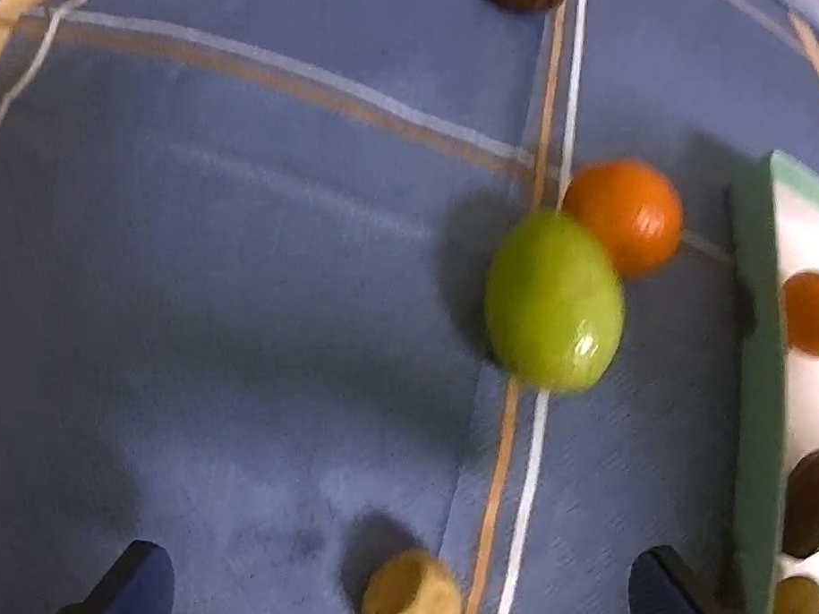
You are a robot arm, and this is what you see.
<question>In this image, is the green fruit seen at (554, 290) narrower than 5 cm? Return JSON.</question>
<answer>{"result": true}</answer>
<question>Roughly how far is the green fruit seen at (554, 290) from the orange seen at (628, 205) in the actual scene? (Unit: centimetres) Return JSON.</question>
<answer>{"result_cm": 4.0}</answer>
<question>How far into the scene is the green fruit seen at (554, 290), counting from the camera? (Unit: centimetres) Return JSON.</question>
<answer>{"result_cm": 12.8}</answer>
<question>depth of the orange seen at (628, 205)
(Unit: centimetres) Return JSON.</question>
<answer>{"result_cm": 13.9}</answer>
